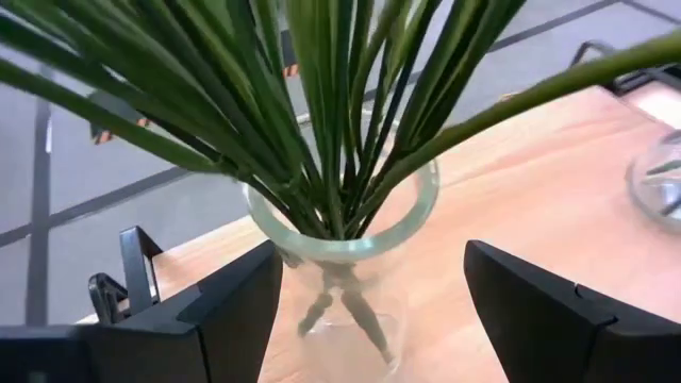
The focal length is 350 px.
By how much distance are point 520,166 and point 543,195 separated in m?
0.033

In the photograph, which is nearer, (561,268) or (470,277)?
(470,277)

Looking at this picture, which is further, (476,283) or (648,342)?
(476,283)

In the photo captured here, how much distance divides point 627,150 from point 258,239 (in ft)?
1.093

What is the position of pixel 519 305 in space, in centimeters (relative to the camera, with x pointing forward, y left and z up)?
(7.8, -4.0, -2.5)

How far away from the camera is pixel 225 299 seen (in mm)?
67

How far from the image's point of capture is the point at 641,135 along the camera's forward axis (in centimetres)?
31.6

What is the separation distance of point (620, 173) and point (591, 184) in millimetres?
31

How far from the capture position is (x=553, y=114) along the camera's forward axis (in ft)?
1.116

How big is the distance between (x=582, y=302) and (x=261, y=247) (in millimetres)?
77

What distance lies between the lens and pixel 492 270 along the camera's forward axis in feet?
0.292

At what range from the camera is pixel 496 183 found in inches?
11.46

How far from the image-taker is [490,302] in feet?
0.296

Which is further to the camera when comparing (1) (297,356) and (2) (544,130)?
(2) (544,130)

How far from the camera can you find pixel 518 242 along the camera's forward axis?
25.5 cm

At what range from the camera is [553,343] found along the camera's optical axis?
0.223ft

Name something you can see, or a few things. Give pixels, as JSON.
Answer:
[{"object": "clear glass vase", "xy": [343, 279]}]

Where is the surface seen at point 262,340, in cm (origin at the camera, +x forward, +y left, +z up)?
(8.8, 2.1, -3.7)
